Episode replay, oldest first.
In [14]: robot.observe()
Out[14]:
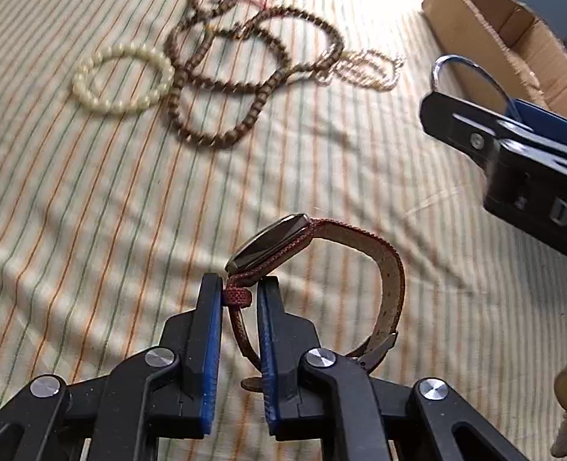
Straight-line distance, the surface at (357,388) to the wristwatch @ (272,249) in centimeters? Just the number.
5.2
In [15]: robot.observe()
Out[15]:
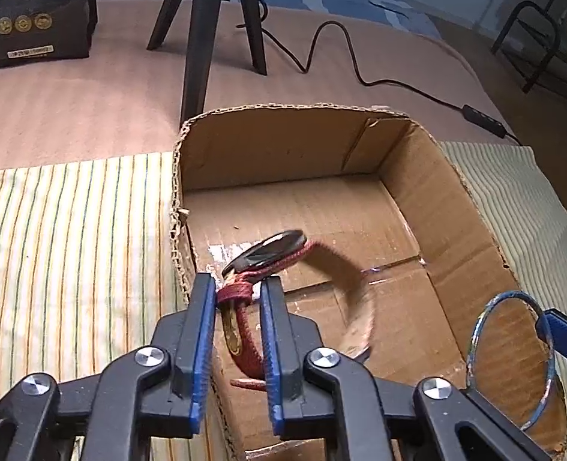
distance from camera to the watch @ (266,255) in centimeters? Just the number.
12.8
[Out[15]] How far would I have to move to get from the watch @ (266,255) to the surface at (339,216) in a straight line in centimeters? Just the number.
12.7
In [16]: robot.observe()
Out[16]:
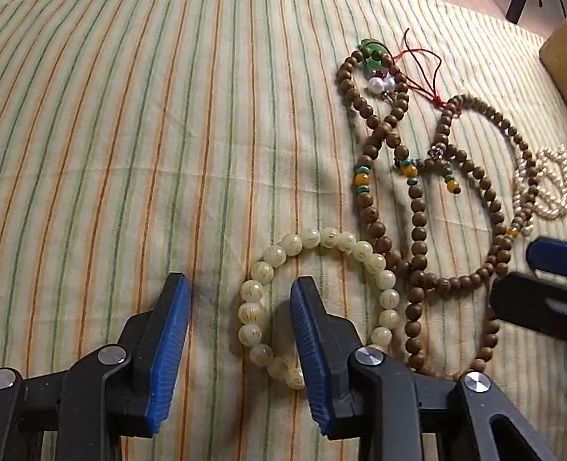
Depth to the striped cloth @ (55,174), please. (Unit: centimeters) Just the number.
11.9
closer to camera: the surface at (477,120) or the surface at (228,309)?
surface at (228,309)
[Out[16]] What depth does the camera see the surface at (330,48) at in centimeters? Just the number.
18.0
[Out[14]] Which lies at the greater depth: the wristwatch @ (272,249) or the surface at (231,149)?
surface at (231,149)
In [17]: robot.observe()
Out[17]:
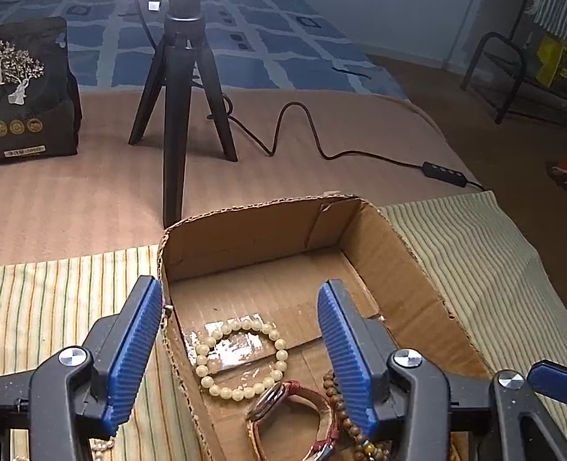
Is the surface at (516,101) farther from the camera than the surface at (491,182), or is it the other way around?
surface at (516,101)
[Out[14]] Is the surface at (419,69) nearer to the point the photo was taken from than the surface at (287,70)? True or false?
False
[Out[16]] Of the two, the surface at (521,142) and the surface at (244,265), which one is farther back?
surface at (521,142)
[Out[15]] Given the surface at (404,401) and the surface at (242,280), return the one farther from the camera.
surface at (242,280)
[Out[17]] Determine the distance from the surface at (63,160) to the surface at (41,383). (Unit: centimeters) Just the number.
32.9
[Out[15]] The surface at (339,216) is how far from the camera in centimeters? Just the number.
24.5
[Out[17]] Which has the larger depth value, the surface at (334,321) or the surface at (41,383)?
surface at (334,321)
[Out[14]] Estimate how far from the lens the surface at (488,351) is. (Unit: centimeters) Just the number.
18.4
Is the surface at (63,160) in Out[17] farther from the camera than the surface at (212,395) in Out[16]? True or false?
True
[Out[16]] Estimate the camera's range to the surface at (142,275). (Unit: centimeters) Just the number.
11.6
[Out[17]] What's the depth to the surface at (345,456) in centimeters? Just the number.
20.6
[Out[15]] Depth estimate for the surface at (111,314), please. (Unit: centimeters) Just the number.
17.7
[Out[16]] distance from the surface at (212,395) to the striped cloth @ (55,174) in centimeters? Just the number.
9.7
